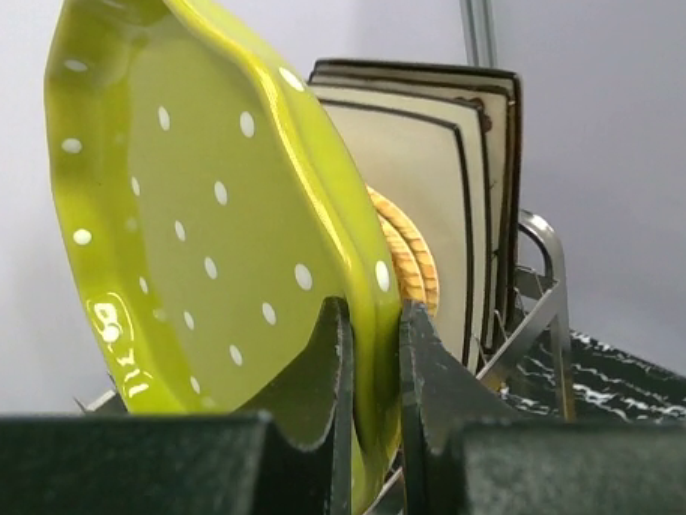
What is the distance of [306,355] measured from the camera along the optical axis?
0.342ft

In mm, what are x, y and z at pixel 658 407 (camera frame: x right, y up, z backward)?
(425, -203, -760)

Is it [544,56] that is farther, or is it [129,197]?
[544,56]

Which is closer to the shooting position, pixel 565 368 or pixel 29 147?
pixel 29 147

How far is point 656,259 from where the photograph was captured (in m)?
0.75

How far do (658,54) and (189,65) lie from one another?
2.027ft

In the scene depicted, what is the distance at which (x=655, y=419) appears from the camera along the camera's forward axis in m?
0.72

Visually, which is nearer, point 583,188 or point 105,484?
point 105,484

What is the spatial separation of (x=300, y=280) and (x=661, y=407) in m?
0.77

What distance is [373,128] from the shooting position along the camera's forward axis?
392 millimetres

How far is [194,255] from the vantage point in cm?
21.5

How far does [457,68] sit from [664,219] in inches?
17.82

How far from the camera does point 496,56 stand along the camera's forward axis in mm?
785

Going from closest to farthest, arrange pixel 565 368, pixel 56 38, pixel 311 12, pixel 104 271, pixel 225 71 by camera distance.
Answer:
pixel 225 71 < pixel 56 38 < pixel 104 271 < pixel 565 368 < pixel 311 12

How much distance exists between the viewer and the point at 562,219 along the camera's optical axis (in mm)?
843

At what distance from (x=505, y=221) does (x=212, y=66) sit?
0.30m

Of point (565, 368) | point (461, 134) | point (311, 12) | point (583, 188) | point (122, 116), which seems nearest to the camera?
point (122, 116)

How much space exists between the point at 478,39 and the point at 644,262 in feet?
1.24

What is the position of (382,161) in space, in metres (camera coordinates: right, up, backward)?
(0.027, 0.065, -0.394)

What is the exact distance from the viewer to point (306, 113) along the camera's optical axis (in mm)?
128

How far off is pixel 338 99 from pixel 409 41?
1.156 feet

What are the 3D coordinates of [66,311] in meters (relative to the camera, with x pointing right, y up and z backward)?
(-0.246, -0.048, -0.545)

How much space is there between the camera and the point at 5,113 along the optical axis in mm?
469
